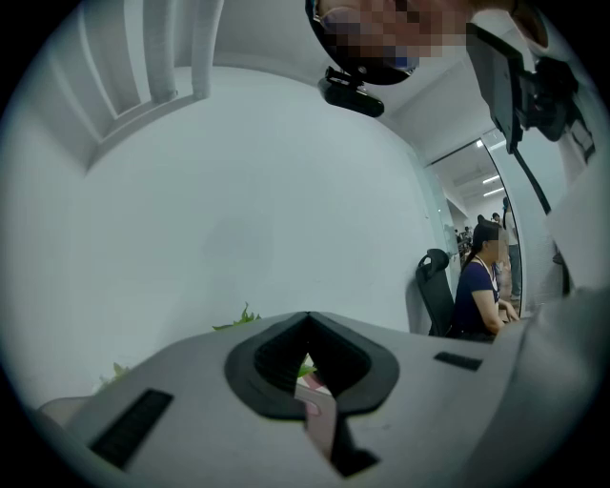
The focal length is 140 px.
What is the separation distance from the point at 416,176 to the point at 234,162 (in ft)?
5.27

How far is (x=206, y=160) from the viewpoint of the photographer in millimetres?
409

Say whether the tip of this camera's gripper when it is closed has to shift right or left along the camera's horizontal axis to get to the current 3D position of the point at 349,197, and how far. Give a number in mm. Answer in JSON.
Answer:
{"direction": "right", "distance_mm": 204}

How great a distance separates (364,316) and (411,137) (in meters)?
2.60

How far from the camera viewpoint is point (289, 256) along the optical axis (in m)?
0.48

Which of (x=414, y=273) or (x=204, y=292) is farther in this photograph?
(x=414, y=273)

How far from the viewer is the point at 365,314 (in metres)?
0.57

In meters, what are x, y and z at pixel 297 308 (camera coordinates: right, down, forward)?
(-0.023, 0.222, 0.463)

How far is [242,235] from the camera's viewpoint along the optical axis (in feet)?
1.40

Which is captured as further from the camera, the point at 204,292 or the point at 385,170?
the point at 385,170

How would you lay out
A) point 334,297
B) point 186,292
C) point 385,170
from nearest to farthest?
point 186,292 < point 334,297 < point 385,170

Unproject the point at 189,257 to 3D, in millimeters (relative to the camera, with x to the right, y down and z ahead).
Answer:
(-334, 42, 349)

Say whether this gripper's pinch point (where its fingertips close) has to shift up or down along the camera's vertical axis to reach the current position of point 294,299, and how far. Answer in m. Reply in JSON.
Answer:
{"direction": "down", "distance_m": 0.137}

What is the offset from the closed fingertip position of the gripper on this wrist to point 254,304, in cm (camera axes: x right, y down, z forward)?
(-16.2, 13.3, 29.4)

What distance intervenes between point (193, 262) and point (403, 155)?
1779 mm

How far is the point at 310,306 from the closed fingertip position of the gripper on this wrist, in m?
0.41

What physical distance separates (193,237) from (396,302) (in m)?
0.95

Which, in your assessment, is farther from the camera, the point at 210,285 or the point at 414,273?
the point at 414,273

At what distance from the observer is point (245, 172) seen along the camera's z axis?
0.46 metres

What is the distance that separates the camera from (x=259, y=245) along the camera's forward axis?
1.454ft

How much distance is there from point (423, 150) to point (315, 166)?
7.173 feet

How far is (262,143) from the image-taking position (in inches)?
20.10

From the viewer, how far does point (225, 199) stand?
0.42 metres

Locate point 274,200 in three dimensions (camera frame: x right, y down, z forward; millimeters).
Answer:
(-108, -151, 489)

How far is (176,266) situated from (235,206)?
0.844 feet

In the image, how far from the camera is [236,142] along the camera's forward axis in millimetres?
466

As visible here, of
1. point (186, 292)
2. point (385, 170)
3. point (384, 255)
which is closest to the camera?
point (186, 292)
